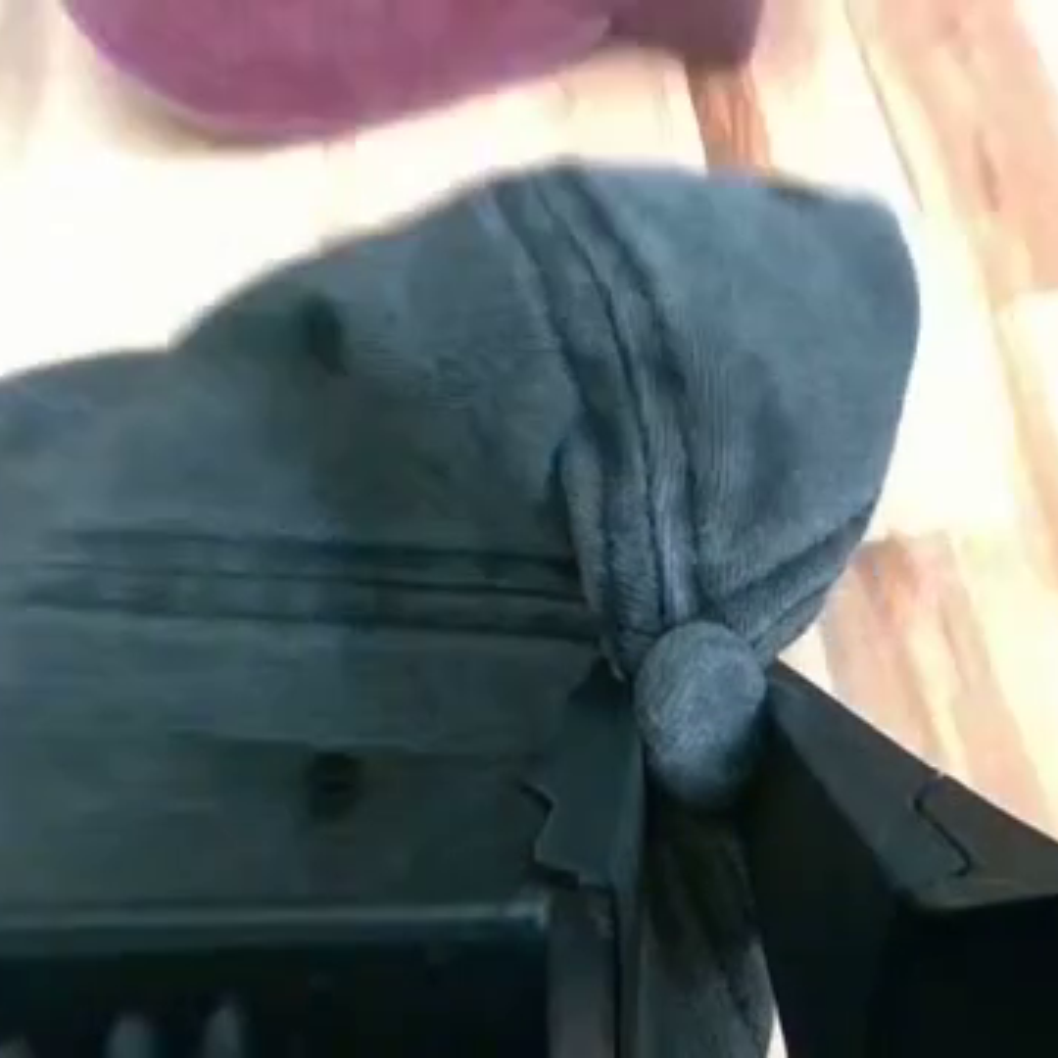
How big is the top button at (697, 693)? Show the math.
Real size ≈ 1.6 cm
Opposite edges: (675, 792), (714, 623)
Size in the image = √((714 − 675)² + (792 − 623)²) = 173 px
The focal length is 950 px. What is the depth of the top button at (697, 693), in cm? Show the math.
Distance = focal length × real size / size in the image = 950 × 1.6 / 173 = 8.8 cm
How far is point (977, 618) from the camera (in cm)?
18.2
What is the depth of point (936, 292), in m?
0.21
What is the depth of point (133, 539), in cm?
12.7
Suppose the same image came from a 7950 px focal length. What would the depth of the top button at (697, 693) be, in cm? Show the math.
Distance = focal length × real size / size in the image = 7950 × 1.6 / 173 = 73.5 cm
